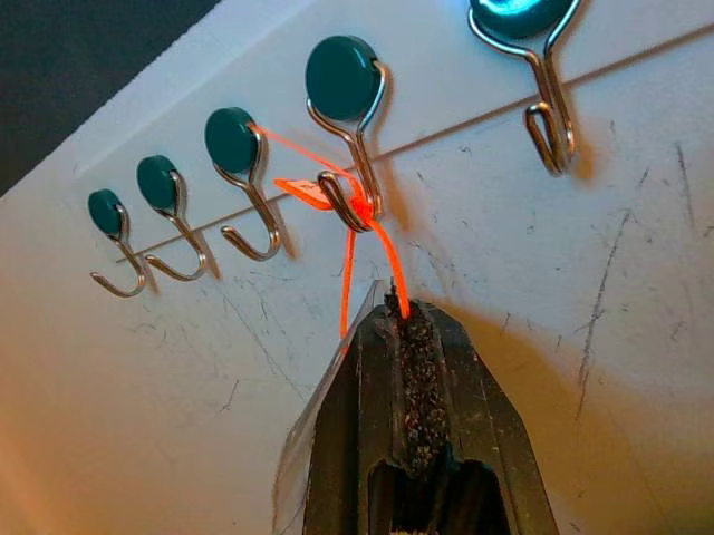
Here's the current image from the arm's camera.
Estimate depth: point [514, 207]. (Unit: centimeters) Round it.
Approximately 10 centimeters

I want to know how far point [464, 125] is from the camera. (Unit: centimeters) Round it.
Approximately 10 centimeters

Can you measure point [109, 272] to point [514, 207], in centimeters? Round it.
Approximately 20 centimeters

